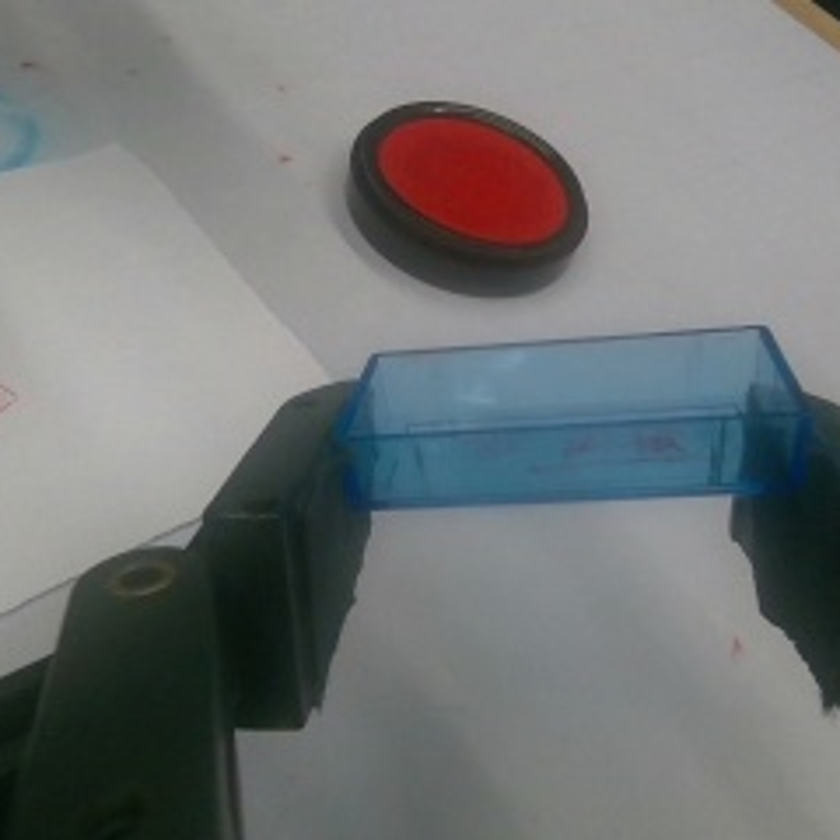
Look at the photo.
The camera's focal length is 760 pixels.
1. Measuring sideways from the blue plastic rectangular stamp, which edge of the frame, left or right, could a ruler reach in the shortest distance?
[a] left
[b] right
b
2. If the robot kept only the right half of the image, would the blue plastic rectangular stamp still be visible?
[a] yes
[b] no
a
